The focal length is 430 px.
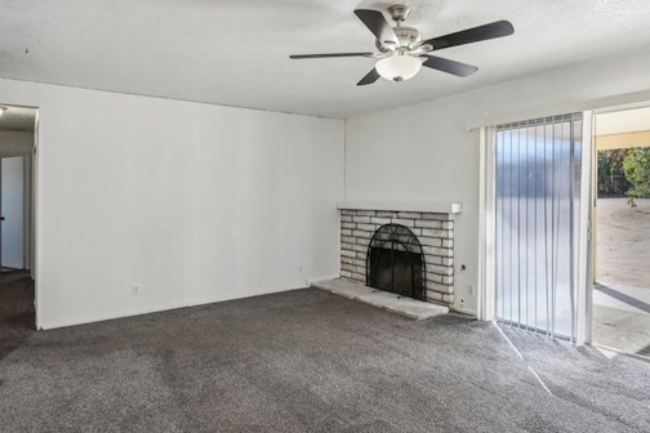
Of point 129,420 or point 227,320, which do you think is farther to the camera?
point 227,320

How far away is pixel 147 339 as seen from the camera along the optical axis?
3.97 metres

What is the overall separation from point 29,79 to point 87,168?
95cm

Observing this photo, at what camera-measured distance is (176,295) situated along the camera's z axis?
16.7 ft

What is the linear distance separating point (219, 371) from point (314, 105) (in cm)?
330

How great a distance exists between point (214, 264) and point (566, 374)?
12.5ft

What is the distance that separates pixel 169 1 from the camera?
2447 millimetres

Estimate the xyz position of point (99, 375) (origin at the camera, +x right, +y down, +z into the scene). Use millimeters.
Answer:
(-1601, 1130, 3190)

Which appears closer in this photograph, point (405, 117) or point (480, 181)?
point (480, 181)

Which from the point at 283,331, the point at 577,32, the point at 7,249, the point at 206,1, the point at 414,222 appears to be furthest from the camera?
the point at 7,249

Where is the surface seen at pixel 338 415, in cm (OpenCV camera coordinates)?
(8, 116, 260)

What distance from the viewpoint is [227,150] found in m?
5.35

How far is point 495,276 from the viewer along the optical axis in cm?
444

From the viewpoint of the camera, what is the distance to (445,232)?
15.8ft

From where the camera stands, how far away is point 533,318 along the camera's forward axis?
408 centimetres

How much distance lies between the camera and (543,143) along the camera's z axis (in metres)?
3.92

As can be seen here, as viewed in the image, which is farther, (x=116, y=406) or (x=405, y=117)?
(x=405, y=117)

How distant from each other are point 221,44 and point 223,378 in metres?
2.39

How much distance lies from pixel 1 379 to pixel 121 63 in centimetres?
252

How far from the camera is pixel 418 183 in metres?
5.24

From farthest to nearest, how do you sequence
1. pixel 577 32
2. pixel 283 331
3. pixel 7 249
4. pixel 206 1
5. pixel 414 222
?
pixel 7 249
pixel 414 222
pixel 283 331
pixel 577 32
pixel 206 1

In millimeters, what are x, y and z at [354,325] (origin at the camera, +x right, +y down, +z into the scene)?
(291, 1072, 4349)

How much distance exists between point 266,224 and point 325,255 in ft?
3.49
